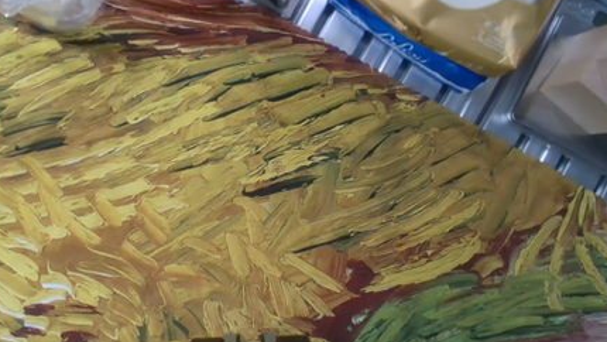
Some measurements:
Compared to the small cardboard box seen at (603,69), how much farther from the lens is the point at (456,315), in inches? Answer in a sentence.
Answer:
The additional distance from the camera to the point at (456,315), beyond the small cardboard box seen at (603,69), is 2.9 inches.
Distance of the point at (188,68) from the lens, in inches? Answer in a sentence.
Answer:
The camera sees the point at (188,68) at a depth of 20.5 inches.
What is the Euclidean distance between the small cardboard box seen at (603,69) and the point at (188,68), in inches? Answer in a sentence.
Answer:
The point at (188,68) lies at a distance from the small cardboard box seen at (603,69) of about 12.4 inches.
Measure the point at (456,315) to the point at (208,161), straight line. I need it in inches. Answer in a sentence.
Answer:
The distance separating the point at (456,315) and the point at (208,161) is roughly 9.7 inches.
how far apart the point at (523,82) and the point at (158,31)
I need it in inches. Answer in a sentence.
Answer:
The estimated distance from the point at (158,31) to the point at (523,82) is 12.2 inches.
